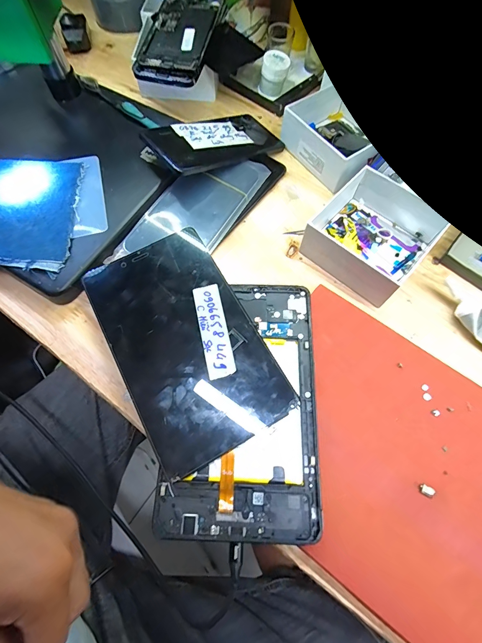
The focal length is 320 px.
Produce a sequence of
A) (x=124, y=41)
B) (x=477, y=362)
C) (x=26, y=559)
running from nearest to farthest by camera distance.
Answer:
(x=26, y=559) → (x=477, y=362) → (x=124, y=41)

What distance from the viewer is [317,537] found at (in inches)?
9.11

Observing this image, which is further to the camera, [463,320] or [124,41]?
[124,41]

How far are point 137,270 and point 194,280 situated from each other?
0.057 metres

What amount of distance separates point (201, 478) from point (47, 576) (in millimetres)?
118

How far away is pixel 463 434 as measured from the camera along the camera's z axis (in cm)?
26.7

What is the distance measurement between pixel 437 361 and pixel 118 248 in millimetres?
326

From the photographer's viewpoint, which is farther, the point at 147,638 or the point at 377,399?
the point at 147,638

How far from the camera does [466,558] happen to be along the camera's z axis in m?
0.235

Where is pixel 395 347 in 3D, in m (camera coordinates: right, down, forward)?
(0.143, 0.024, 0.295)

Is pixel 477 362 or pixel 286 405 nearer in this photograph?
pixel 286 405

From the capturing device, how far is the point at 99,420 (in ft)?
1.401

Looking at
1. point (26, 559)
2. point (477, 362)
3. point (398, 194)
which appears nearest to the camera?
point (26, 559)

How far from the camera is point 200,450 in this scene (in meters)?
0.252

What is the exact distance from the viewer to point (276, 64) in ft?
1.259

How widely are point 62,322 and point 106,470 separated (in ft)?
0.785

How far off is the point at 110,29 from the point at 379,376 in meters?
0.606

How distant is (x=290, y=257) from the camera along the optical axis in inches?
13.32

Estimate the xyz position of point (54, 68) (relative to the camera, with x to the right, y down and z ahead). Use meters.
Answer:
(-0.207, -0.281, 0.356)

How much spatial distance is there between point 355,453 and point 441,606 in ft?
0.359

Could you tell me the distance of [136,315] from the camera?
294 millimetres

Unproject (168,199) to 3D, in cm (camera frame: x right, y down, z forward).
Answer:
(-7.9, -13.2, 34.8)

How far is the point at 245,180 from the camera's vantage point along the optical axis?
1.147ft
